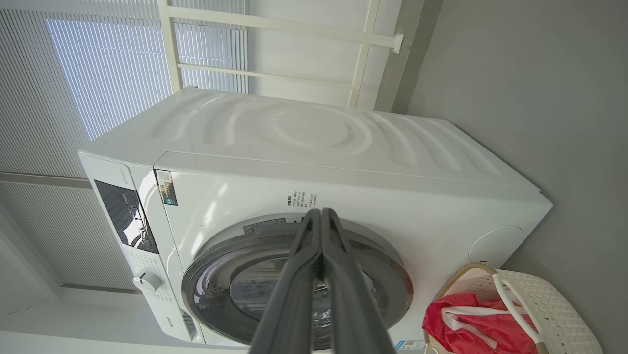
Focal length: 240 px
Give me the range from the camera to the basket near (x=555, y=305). 14.1 inches.
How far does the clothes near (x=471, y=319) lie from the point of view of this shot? 17.6 inches.
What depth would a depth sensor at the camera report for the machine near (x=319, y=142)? 20.4 inches.
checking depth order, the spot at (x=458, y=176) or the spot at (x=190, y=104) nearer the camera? The spot at (x=458, y=176).
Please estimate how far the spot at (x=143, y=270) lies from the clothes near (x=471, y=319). 26.2 inches.
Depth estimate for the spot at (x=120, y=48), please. 43.9 inches.
